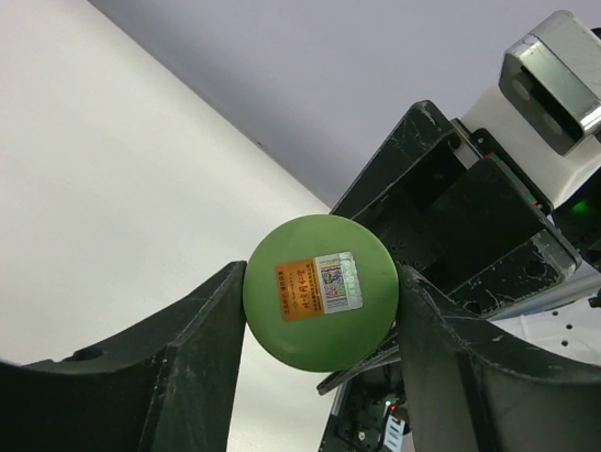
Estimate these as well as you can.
**What's the depth of pixel (32, 131) in this frame?
Options: 1139 mm | 542 mm | 1651 mm | 785 mm**
542 mm

**Need depth of pixel (566, 75) from the camera.
Options: 140 mm | 237 mm**
140 mm

**Give me the range from the camera to pixel (182, 427).
Options: 34 mm | 51 mm | 76 mm | 22 mm**
76 mm

**Which is the far one, pixel (342, 206) or pixel (410, 444)?
Options: pixel (342, 206) | pixel (410, 444)**
pixel (410, 444)

**What's the z-distance of pixel (576, 195) from the camera?
Options: 171 mm | 111 mm | 263 mm**
263 mm

